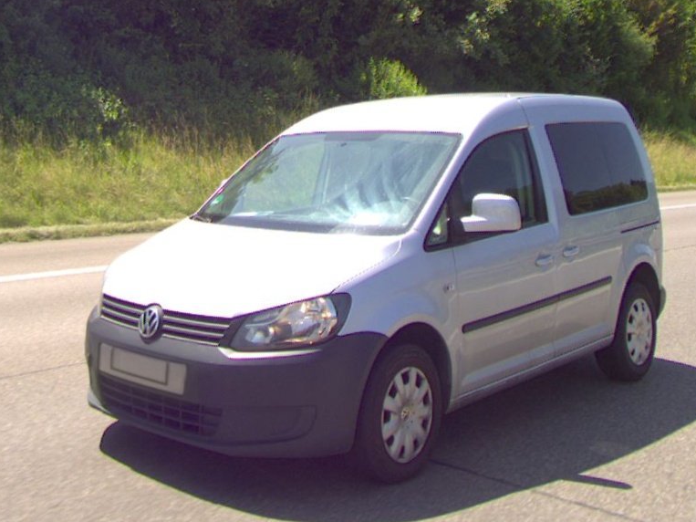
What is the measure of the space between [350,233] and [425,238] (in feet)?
1.31

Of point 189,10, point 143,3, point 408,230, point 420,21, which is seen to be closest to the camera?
point 408,230

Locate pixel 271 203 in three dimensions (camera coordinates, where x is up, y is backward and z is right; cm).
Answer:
(34, -572, -48)

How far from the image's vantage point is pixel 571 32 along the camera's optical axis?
46.6m

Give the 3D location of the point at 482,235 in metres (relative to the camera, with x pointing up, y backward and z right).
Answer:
(0.13, -4.84, 0.65)

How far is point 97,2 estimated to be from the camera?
2425cm

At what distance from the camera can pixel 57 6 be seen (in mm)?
23296

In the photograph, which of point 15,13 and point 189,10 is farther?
point 189,10

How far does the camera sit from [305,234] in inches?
191

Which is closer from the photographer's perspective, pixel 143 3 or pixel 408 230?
pixel 408 230

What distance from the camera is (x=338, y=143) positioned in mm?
6122

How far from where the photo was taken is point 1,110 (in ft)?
62.9

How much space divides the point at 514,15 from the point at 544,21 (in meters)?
3.68

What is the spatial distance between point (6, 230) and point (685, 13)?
2075 inches

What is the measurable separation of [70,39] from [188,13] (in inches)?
244

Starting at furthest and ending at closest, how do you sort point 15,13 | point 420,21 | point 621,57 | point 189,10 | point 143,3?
point 621,57
point 420,21
point 189,10
point 143,3
point 15,13

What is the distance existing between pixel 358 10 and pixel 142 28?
10.2 meters

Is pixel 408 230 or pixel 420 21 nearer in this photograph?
pixel 408 230

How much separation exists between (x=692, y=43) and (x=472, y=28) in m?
23.6

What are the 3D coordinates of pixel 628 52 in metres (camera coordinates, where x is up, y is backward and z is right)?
(10.73, -51.26, 14.46)

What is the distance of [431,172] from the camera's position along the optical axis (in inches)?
254

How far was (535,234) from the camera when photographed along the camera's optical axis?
529 centimetres

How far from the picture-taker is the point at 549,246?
5335 millimetres
